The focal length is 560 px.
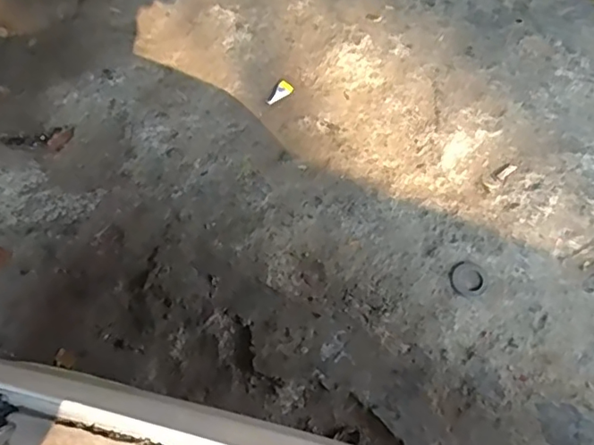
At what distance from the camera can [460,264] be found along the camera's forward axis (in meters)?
0.691

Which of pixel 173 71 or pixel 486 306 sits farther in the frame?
pixel 173 71

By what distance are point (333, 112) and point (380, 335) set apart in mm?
376

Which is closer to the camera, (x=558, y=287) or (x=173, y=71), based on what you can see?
(x=558, y=287)

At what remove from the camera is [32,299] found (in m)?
0.731

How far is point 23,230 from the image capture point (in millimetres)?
781

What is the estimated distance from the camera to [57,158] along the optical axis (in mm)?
872

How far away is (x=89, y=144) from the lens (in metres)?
0.878

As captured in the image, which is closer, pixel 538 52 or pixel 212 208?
pixel 212 208

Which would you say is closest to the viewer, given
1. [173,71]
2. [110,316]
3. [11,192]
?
[110,316]

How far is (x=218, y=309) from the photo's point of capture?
0.670 m

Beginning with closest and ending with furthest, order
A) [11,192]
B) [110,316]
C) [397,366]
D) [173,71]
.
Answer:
[397,366], [110,316], [11,192], [173,71]

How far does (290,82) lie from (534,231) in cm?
44.9

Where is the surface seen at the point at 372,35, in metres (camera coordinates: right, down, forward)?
(0.128, -0.317, 0.944)

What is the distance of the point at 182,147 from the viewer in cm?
83.7

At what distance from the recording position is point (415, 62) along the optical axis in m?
0.901

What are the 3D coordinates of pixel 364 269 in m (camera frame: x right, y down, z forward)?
(0.086, 0.060, 0.709)

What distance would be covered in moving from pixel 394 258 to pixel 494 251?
0.122m

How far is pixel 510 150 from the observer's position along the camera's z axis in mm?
798

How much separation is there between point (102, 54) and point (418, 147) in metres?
0.580

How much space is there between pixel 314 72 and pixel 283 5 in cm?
18.7

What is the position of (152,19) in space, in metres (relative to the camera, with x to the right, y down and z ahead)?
(-0.267, -0.376, 1.028)

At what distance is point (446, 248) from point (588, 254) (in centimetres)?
17.3
